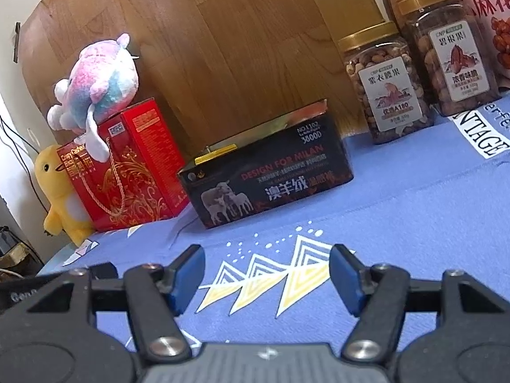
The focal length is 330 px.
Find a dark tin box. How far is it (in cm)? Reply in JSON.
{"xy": [287, 158], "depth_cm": 36.7}
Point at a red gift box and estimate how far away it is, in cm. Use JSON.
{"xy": [134, 189], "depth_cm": 52.6}
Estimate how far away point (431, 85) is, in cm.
39.9
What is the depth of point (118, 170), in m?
0.519
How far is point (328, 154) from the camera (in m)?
0.357
